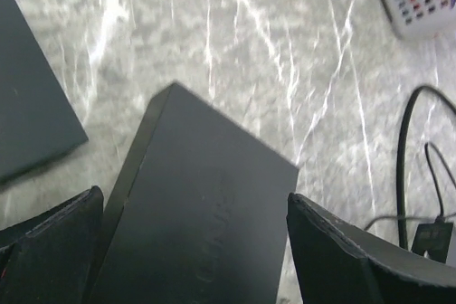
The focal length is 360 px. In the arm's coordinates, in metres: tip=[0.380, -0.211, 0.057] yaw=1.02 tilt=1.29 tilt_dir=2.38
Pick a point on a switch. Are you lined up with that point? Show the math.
Switch: pixel (191, 245)
Where the gripper would land, going straight down: (176, 204)
Offset right in the picture: about 0.010 m
Offset up in the picture: about -0.018 m
Picture right, in the arm's axes = (cos(yaw), sin(yaw)) = (cos(1.02), sin(1.02)) = (0.523, 0.852)
Picture up, in the arm's axes = (-sin(yaw), cos(yaw)) = (-0.852, 0.523)
Move = offset right * picture right + offset up * picture up = 0.010 * (0.523, 0.852) + (-0.018) * (-0.852, 0.523) = (0.021, -0.001) m
New position = tip + move = (0.380, -0.211) + (0.021, -0.001) = (0.401, -0.212) m
Length of the move = sqrt(0.021^2 + (-0.001)^2) = 0.021 m
Lined up (within 0.02 m)? 0.021 >= 0.02, so no
